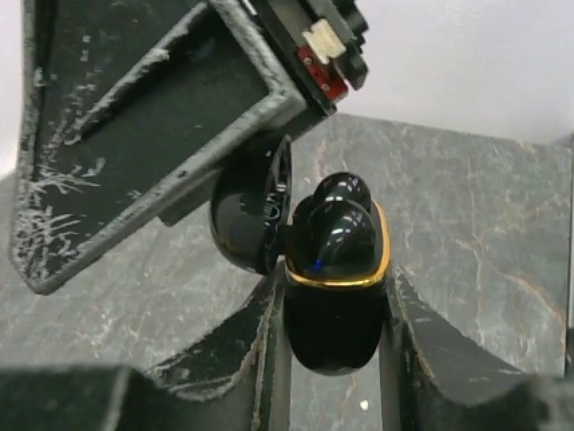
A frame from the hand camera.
[request] Has point [229, 40] got more than 2.1 inches of space between it and the camera?
[reply] yes
[request] Give me the direct distance from point [54, 18] to point [507, 27]. In inches, please. Roughly is fine. Digits only.
[reply] 27
[request] Point [337, 312] and point [71, 125]: distance? In inches, please. Roughly is fine. Digits only.
[reply] 3
[request] Point [337, 312]: more than 2 inches from the lens or not?
[reply] yes
[request] Looking at this photo, what's the depth of point [54, 18]? In inches, please. Roughly is fine. Digits only.
[reply] 5
[request] At what distance from the camera does point [63, 7] appear? In inches, please. Roughly is fine. Digits only.
[reply] 4
[request] If you measured from the camera, would point [507, 27] or point [226, 40] be closer?
[reply] point [226, 40]
[request] How far away does point [71, 125] sit from the point where this was shot? In inches, please. Roughly is fine. Digits only.
[reply] 5
